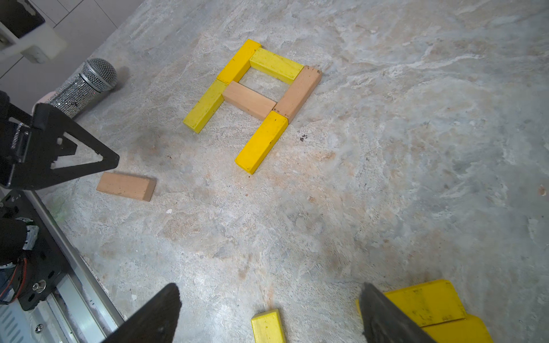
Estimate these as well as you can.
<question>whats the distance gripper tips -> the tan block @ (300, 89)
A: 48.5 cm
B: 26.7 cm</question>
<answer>B</answer>
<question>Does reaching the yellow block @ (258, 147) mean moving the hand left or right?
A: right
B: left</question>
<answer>B</answer>
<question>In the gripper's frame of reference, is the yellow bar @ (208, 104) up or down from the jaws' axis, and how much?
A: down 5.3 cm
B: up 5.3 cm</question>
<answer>B</answer>
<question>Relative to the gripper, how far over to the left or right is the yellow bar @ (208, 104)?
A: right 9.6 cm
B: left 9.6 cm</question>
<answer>B</answer>
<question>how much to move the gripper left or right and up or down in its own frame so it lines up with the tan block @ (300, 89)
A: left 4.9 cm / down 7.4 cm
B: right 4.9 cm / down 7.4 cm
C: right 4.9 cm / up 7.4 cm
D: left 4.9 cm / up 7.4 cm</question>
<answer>C</answer>
